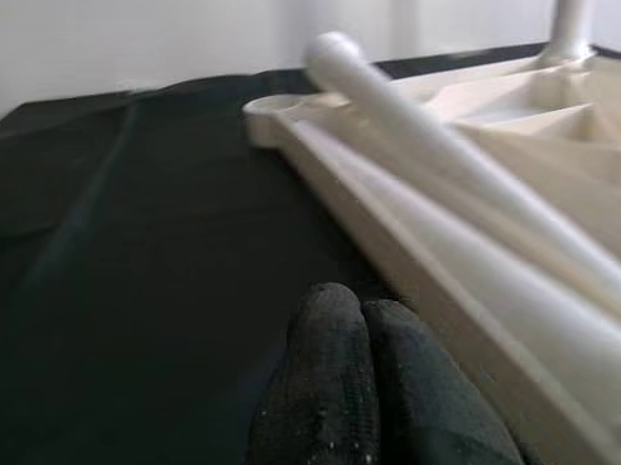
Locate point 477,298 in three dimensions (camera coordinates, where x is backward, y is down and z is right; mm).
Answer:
(-193, 25, 64)

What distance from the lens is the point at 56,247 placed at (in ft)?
1.145

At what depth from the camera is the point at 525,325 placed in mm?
173

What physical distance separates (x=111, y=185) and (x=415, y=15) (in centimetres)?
48.5

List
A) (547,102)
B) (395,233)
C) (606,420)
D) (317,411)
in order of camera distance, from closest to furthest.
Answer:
(317,411) < (606,420) < (395,233) < (547,102)

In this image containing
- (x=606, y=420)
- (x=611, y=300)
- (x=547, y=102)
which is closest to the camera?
(x=606, y=420)

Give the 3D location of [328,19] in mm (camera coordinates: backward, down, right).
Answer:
(-693, -285, 26)

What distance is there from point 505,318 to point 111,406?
168mm

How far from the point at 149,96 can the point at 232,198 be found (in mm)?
358

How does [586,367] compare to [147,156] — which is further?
[147,156]

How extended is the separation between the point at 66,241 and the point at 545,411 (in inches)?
12.55

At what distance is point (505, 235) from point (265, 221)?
0.559 feet

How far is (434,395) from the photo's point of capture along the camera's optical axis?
0.212 feet

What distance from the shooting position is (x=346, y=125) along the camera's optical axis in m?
0.390

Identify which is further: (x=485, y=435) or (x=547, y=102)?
(x=547, y=102)

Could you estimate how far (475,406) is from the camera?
0.065 meters

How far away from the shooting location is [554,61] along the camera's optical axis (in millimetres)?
466

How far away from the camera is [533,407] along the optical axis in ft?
0.517

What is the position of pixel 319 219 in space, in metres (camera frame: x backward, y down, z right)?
(-0.338, -0.008, 0.007)

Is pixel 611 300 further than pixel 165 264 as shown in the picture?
No

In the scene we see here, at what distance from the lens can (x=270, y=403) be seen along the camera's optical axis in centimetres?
6.6

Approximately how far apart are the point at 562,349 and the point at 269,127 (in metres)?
0.328

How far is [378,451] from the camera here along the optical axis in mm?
61
